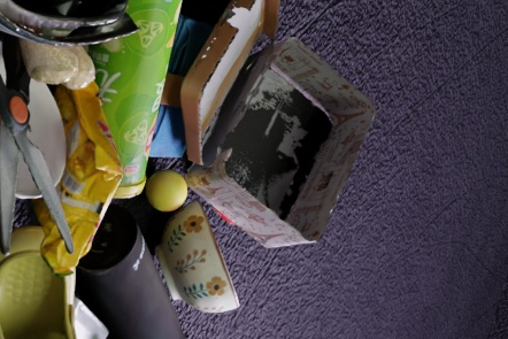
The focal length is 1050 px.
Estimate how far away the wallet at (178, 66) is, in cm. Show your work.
Endpoints: (196, 19), (166, 158)
True size ~ 13.1 cm
Size in pixels = sqrt((196 - 166)**2 + (158 - 19)**2) = 142 px
Distance from the camera = focal length * true size / size in pixels = 1050 * 13.1 / 142 = 96.9 cm
